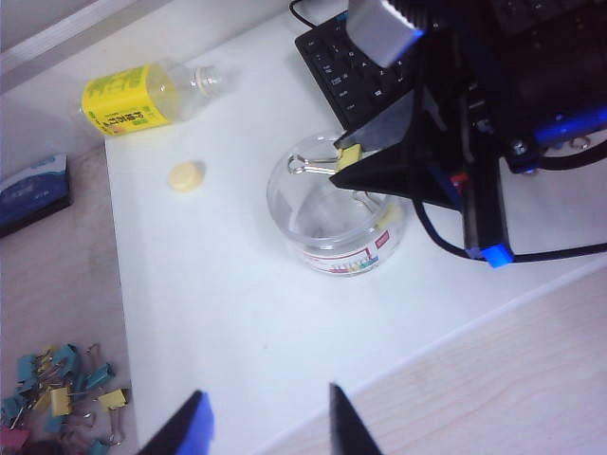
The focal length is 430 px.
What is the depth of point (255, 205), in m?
0.42
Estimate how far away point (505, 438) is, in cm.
31.9
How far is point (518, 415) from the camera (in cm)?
32.3
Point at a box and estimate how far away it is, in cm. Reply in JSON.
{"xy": [333, 204], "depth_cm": 39.1}
